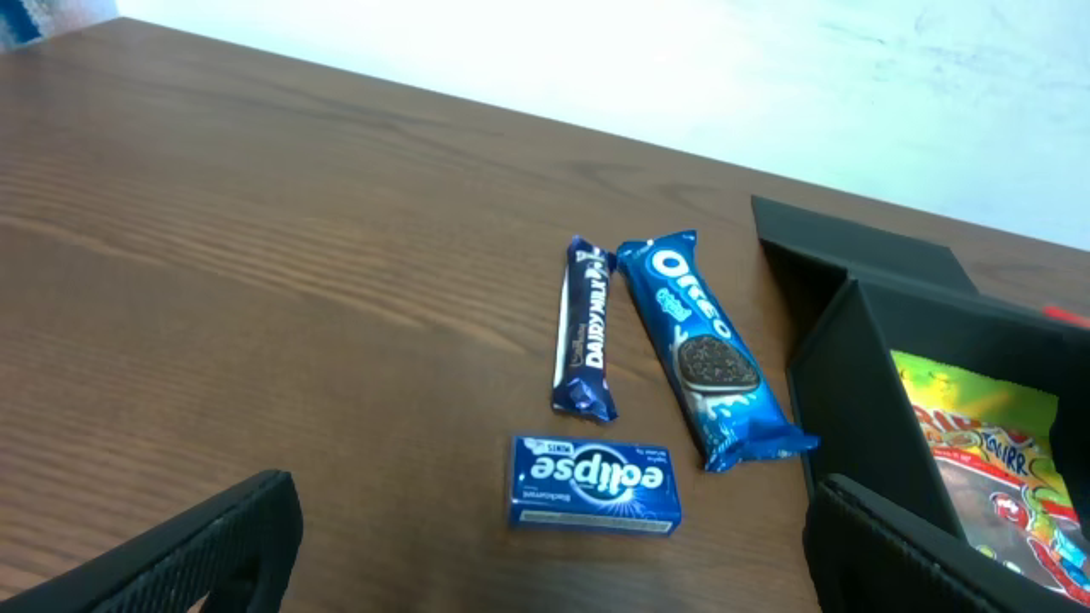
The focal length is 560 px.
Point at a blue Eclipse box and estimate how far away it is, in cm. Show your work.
Location: (596, 486)
Endpoints: (511, 479), (676, 491)
Size in the image = √((676 − 511)² + (491 − 479)²) = 165 px
Physical size ≈ 7.5 cm
Distance from the camera = focal length × physical size ÷ size in the image = 560 × 7.5 ÷ 165 = 25.5 cm
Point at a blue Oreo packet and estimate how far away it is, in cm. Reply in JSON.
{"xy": [743, 431], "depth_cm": 27.0}
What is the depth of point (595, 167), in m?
0.529
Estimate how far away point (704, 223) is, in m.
0.488
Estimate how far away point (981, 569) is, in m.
0.062
